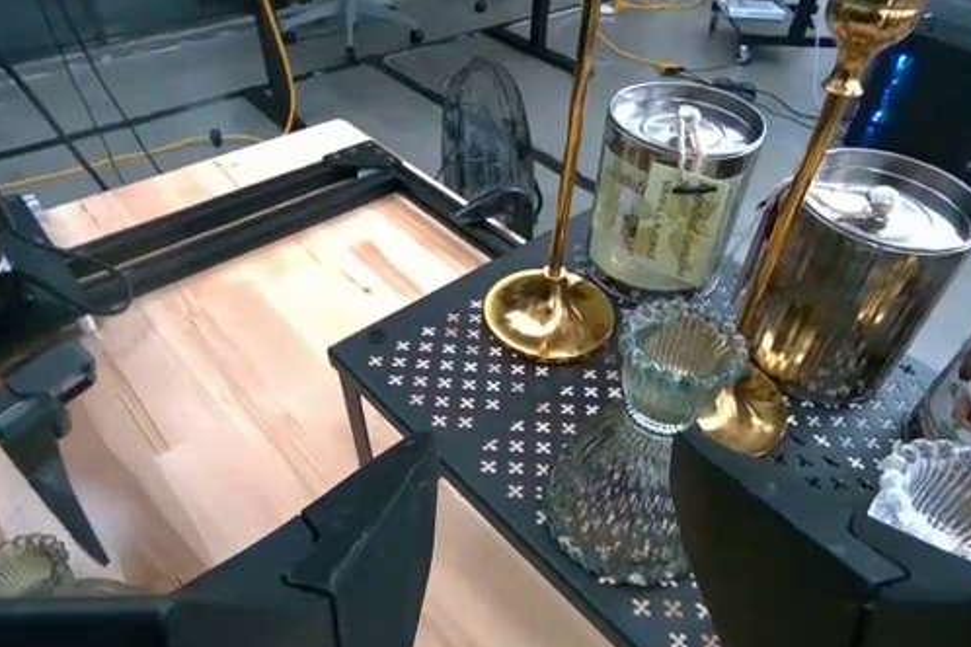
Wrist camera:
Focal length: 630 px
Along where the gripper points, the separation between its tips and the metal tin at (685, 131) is 212 mm.
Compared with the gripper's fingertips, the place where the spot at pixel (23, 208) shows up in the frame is higher.
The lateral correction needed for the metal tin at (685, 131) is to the right.
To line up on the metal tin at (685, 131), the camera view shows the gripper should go up.
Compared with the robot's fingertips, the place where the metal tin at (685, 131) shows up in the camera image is higher.
